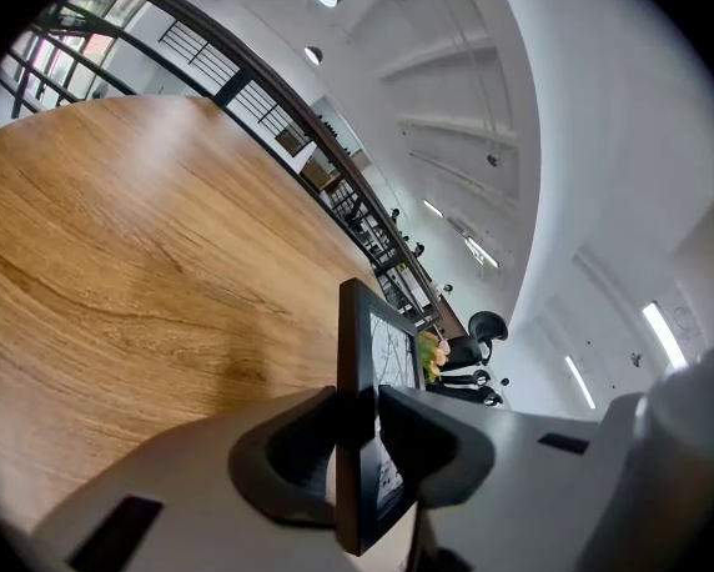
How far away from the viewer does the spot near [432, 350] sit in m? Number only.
0.341
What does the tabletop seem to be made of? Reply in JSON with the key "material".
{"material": "wood"}
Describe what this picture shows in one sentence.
A gripper holds a dark-framed picture beside a brown table, with a railing, black chairs and a white ceiling with lights in the background.
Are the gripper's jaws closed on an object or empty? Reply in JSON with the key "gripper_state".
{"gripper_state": "closed on an object"}
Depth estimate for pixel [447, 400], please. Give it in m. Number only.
0.073
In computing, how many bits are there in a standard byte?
Eight bits
